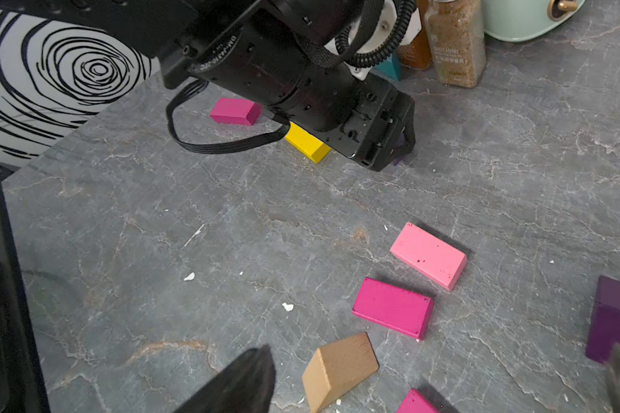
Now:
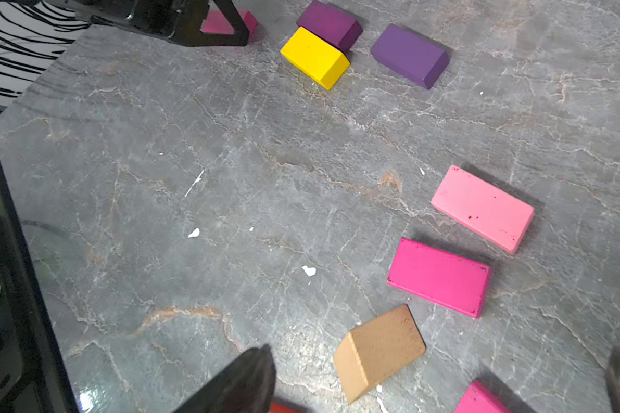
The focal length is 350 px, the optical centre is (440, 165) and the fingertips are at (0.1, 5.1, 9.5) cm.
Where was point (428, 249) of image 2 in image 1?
[386, 286]
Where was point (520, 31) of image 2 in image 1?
[464, 127]
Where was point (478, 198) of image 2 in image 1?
[426, 246]
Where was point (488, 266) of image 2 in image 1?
[430, 298]
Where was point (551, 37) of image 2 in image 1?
[485, 133]
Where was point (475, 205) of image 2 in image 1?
[423, 252]
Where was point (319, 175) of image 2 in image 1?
[303, 229]
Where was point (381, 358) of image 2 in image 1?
[343, 370]
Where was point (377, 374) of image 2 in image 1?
[338, 382]
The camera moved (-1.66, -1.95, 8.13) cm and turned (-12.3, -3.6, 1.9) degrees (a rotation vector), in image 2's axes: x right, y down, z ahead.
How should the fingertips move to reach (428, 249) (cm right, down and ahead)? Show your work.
In image 1: (386, 286)
Lens distortion: small, but non-square pixels can throw off triangulation
Depth by eye ≈ 22.0 cm
Right of the camera ≈ -0.7 cm
Down from the camera ≈ 5.0 cm
From the fingertips = (right, down, depth) − fingertips = (-0.7, 5.0, 22.0) − (0.1, 5.1, 9.5) = (-0.8, -0.1, 12.5) cm
Between the fingers? no
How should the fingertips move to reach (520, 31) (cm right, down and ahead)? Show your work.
In image 1: (464, 127)
Lens distortion: small
Without the rotation = (464, 127) rotated by (12.3, 3.6, -1.9) degrees = (485, 46)
Shift in x = 485 − 520 = -35 px
Pixels from centre = 485 − 440 = 45 px
Depth = (focal length × move right − pixels from centre × move ahead) ÷ shift = (350 × (-1.66) − 45 × 8.13) ÷ (-35) = (-581 − 365.85) ÷ (-35) = -946.85 ÷ (-35) = 27.1 cm
Right of the camera ≈ 6.3 cm
Down from the camera ≈ -9.6 cm
From the fingertips = (right, down, depth) − fingertips = (6.3, -9.6, 27.1) − (0.1, 5.1, 9.5) = (6.2, -14.7, 17.6) cm
Between the fingers? no
